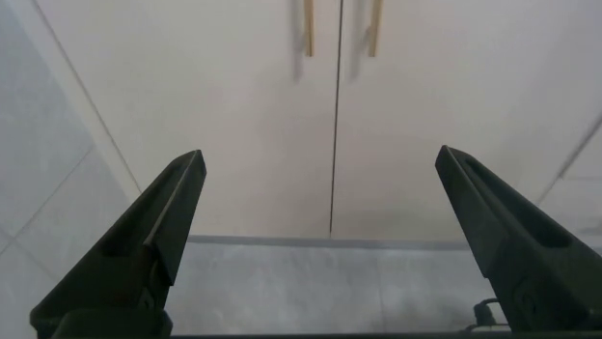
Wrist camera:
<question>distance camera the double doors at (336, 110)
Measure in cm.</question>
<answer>It's roughly 50.2 centimetres from the lens.</answer>
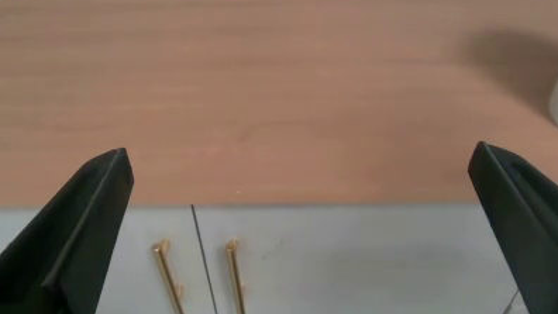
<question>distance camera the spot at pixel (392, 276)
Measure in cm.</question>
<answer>It's roughly 56.7 centimetres from the lens.</answer>
